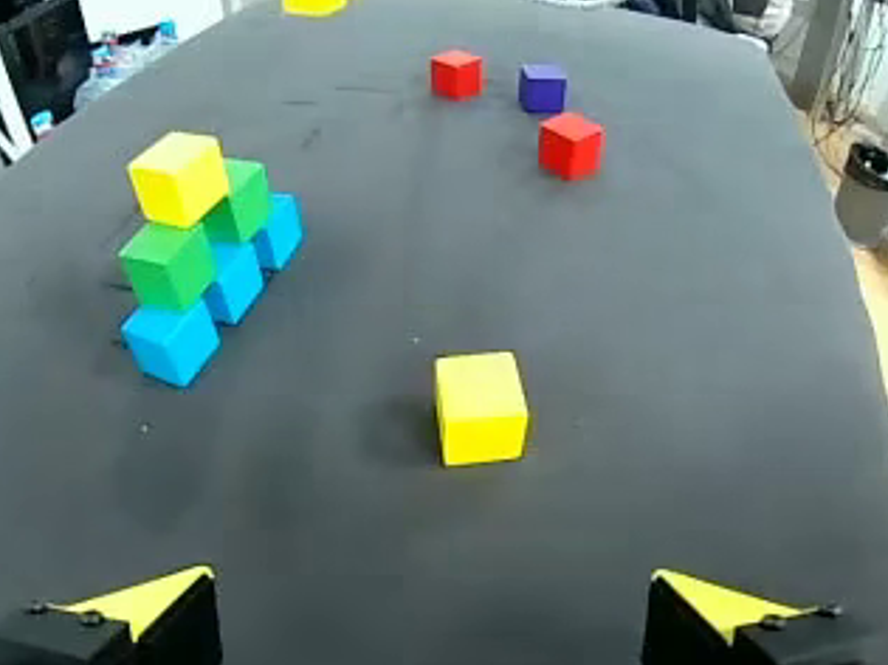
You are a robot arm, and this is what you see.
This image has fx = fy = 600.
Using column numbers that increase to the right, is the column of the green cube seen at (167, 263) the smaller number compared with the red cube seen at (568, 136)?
yes
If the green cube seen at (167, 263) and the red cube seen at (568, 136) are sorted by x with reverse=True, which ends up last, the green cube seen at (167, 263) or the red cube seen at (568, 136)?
the green cube
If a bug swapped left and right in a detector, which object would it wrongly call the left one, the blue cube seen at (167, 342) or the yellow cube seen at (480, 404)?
the yellow cube
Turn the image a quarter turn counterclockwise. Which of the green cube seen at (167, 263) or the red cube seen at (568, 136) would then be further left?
the red cube
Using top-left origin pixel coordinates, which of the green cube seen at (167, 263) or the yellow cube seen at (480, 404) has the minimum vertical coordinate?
the green cube
